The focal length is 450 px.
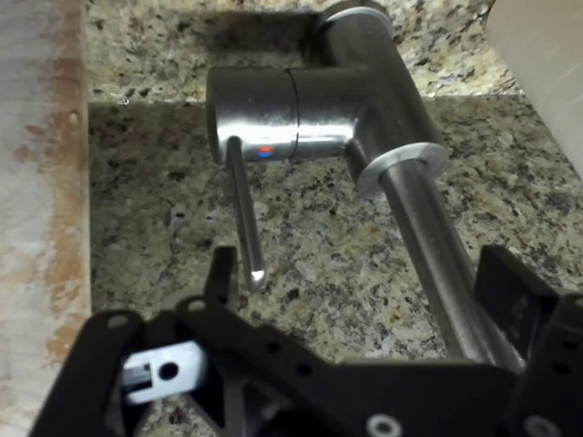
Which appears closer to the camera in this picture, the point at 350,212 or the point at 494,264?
the point at 494,264

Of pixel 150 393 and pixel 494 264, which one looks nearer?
pixel 150 393

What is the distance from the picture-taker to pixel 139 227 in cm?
24.0

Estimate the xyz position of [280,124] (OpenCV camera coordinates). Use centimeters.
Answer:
(-0.5, -4.5, 21.2)

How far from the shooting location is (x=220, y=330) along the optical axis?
104 millimetres

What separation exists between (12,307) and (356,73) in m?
0.184

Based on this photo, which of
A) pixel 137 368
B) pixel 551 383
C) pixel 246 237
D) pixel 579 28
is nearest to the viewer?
pixel 551 383

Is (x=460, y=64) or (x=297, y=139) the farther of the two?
(x=460, y=64)

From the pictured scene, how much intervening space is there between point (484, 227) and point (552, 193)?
0.225 ft

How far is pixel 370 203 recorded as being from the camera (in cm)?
27.7

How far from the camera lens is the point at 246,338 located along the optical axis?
9.3cm

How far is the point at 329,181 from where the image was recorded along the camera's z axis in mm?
279

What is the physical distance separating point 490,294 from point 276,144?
116 mm

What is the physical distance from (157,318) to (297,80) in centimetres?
14.2

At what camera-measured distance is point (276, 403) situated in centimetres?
8.2

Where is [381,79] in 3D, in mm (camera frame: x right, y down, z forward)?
(46, -71, 230)

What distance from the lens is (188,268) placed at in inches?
9.19

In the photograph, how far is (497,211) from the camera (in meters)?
0.295

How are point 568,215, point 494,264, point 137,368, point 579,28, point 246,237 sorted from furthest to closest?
point 568,215, point 579,28, point 246,237, point 494,264, point 137,368

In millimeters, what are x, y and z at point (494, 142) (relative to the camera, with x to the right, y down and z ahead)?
(147, -56, 330)

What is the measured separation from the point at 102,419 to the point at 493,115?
0.346 metres

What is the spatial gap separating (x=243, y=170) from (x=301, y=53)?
112mm

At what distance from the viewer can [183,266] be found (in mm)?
233
